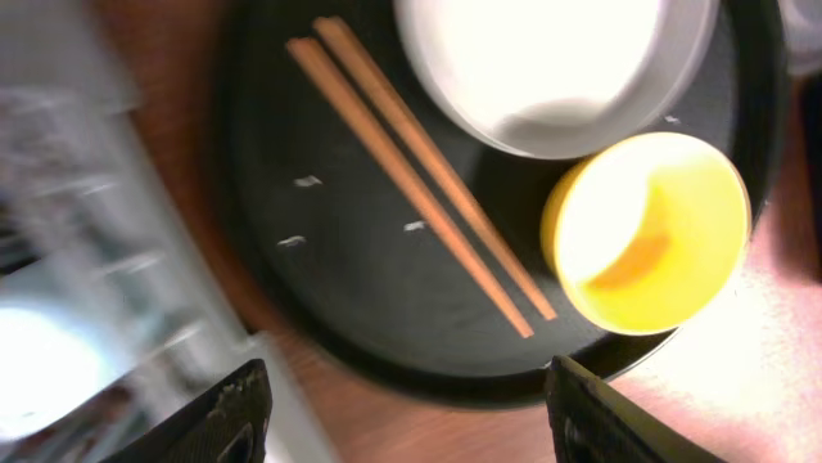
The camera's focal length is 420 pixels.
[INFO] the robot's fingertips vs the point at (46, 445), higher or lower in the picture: higher
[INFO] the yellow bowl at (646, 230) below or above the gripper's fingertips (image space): above
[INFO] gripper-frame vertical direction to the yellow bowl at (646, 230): down
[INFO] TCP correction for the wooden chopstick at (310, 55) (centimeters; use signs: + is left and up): [6, 6]
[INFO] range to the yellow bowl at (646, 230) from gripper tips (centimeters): 26
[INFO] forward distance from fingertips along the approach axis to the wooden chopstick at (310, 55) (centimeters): 19
